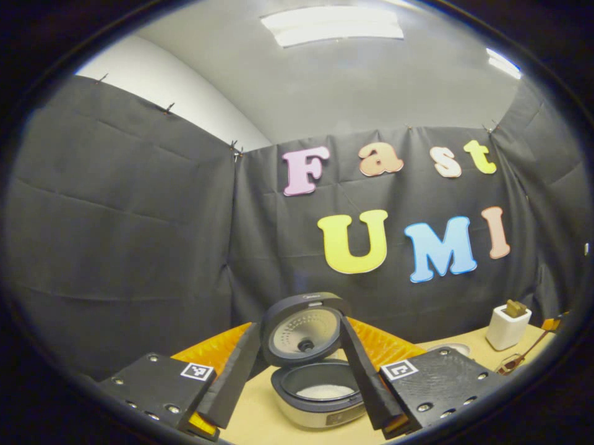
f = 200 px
> So how far away from us is the point at <179, 214> in this picture? Reply in plain English.
I'd estimate 0.92 m.
> Let me know whether the point at <213, 141> is farther from the camera than 2.3 m. Answer yes or no.
No
> Figure out whether the point at <220, 88> or the point at <337, 194> is nearer the camera. Reply in plain English.
Going with the point at <337, 194>.
> What is the Euclidean distance between the point at <349, 133> and the point at <220, 88>? Reply in plain English.
Around 2.21 m.
